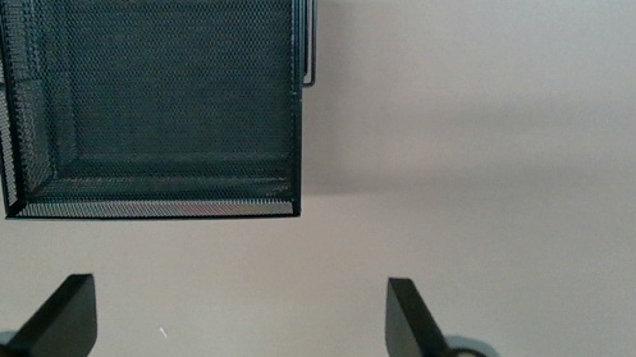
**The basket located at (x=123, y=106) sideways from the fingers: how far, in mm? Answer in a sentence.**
The side offset from the fingertips to the basket located at (x=123, y=106) works out to 153mm to the left.

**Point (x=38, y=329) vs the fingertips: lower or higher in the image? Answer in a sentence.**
Point (x=38, y=329) is lower in the image.

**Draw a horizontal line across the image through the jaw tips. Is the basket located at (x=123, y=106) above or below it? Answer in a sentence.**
In the image, the basket located at (x=123, y=106) is above the jaw tips.

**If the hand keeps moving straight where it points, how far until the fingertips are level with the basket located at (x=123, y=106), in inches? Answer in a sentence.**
Only counting the approach direction, the basket located at (x=123, y=106) is forward of the fingertip plane by 14.8in.

